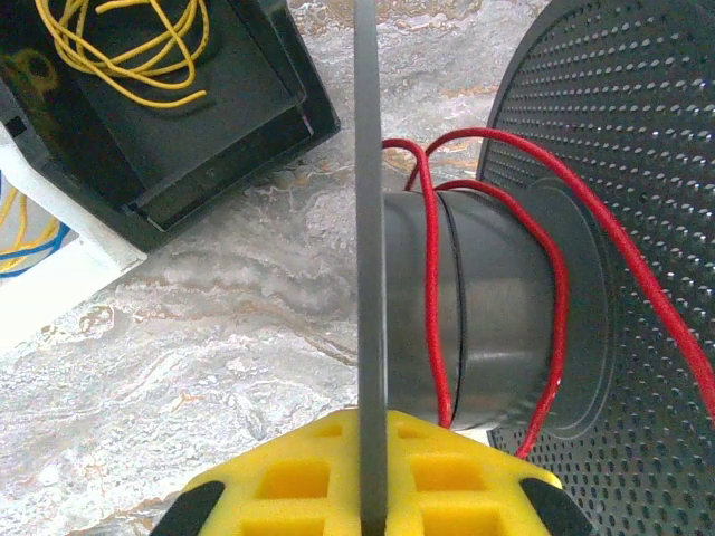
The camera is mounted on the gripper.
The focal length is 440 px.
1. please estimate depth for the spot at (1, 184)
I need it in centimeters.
24.6
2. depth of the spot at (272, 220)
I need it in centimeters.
25.3
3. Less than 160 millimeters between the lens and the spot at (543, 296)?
Yes
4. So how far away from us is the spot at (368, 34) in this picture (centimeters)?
6.6
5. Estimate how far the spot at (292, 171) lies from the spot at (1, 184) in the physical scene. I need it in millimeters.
165
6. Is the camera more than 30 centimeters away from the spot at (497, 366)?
No
